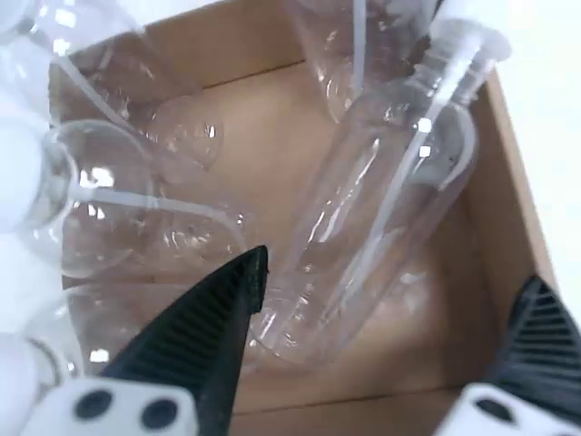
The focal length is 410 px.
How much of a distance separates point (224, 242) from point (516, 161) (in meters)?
0.130

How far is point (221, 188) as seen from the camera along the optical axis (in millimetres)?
205

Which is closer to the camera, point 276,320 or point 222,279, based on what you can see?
point 222,279

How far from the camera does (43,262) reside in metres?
0.217

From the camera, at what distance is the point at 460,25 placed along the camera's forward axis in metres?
0.111

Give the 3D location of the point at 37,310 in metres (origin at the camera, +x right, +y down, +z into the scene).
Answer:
(-0.135, 0.047, 0.212)

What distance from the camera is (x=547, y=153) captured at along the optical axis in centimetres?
16.8

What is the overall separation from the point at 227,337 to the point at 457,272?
113 millimetres

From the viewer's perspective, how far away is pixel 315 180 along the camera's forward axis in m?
0.193

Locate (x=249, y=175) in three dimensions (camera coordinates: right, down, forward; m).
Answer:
(-0.025, -0.021, 0.205)

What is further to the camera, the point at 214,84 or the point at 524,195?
the point at 214,84

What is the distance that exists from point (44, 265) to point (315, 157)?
0.504 feet

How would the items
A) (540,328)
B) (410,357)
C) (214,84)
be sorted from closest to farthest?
1. (540,328)
2. (410,357)
3. (214,84)

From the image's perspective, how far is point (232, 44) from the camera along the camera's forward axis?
0.625 ft

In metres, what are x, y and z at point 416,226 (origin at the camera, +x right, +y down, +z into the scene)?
(0.049, 0.004, 0.173)

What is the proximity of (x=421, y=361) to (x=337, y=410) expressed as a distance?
41 mm

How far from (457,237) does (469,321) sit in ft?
0.115

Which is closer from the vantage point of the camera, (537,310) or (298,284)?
(537,310)

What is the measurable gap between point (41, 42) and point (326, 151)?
0.189 metres

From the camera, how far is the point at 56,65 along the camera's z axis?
9.38 inches

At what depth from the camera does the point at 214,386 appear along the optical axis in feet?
0.291

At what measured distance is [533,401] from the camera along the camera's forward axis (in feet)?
0.247

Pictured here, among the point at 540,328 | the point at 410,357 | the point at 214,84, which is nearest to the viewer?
the point at 540,328
